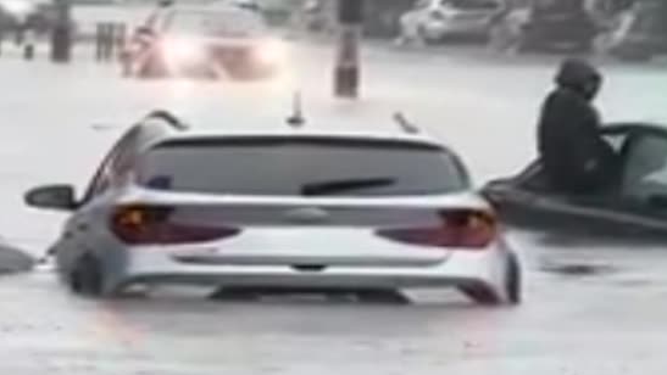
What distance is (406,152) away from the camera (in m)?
18.1

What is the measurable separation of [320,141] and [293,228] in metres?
0.60

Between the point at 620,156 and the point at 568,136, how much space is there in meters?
0.56

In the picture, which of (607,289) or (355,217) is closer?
(355,217)

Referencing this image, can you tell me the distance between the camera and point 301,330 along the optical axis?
56.3ft

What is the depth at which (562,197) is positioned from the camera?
79.9 feet

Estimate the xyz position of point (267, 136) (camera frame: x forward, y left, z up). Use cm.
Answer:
(1807, 33, 26)

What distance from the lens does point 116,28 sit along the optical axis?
71919 mm

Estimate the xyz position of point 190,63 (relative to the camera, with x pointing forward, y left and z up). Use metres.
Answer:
(58.73, 2.35, 2.04)

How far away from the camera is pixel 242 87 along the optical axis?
54818 millimetres

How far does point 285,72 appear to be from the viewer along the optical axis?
60020mm

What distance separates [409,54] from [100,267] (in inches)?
2391

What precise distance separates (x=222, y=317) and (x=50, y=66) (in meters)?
46.1

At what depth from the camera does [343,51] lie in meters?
50.9

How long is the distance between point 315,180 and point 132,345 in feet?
5.53

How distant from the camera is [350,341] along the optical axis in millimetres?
16740

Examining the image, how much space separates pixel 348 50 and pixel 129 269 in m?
33.0

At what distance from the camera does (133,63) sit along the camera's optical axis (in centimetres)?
5943

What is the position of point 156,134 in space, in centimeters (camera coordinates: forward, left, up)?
(1858, 92, 28)
